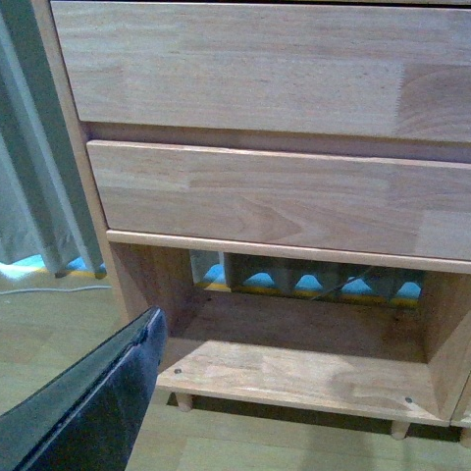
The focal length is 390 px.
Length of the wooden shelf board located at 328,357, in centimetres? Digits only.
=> 51.9
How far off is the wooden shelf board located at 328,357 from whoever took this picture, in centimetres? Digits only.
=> 78.4
